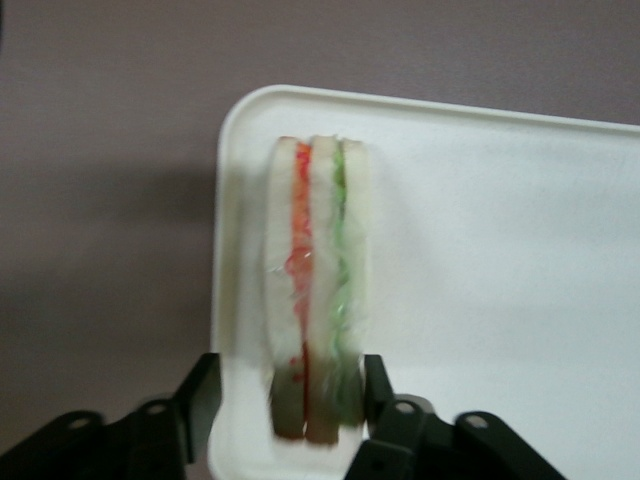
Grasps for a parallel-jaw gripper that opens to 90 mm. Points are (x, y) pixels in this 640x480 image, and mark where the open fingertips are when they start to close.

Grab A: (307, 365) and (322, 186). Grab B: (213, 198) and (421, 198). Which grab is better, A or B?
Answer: B

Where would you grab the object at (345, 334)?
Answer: [[242, 277], [386, 282]]

